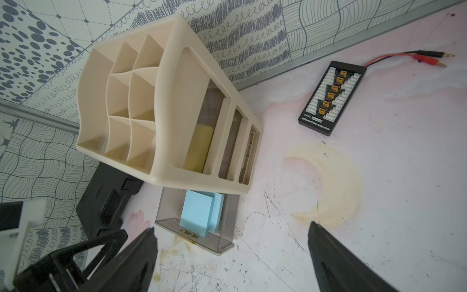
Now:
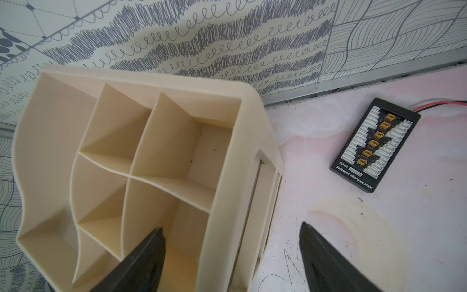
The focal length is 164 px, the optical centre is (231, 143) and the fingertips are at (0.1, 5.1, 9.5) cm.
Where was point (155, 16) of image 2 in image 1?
[157, 17]
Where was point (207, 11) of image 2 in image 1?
[189, 9]
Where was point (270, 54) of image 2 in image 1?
[242, 37]
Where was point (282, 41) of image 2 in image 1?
[247, 25]
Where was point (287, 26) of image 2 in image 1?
[248, 12]
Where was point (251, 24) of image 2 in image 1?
[221, 14]
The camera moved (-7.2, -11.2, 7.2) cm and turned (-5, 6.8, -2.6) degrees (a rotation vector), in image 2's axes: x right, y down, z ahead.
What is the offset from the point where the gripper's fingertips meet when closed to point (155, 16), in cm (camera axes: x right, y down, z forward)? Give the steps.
Same point in image 1: (157, 17)
Lens distortion: small, but non-square pixels can throw off triangulation
Depth by eye ~ 20.5 cm
Right of the camera ~ -9.5 cm
Down from the camera ~ -14.8 cm
Offset = (right, down, depth) - fingertips = (-9.5, -14.8, 20.5) - (0.1, 5.1, 9.5) = (-9.6, -19.9, 11.0) cm
Is that point where the fingertips would close? no
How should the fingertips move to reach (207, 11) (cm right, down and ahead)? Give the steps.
Same point in image 1: (189, 9)
Lens distortion: small
With the camera's turn undone = (189, 9) rotated by (5, -6.8, 2.6) degrees = (170, -25)
Parallax in x = 170 - 207 = -37 px
Pixels from centre = 170 - 231 = -61 px
Depth = (focal length * move right - pixels from centre * move ahead) / parallax = (164 * (-7.2) - (-61) * 7.2) / (-37) = (-1180.8 - (-439.2)) / (-37) = -741.6 / (-37) = 20.0 cm
Right of the camera ~ -2.9 cm
Down from the camera ~ -15.0 cm
Offset = (right, down, depth) - fingertips = (-2.9, -15.0, 20.0) - (0.1, 5.1, 9.5) = (-3.0, -20.1, 10.5) cm
Is that point where the fingertips would close? no
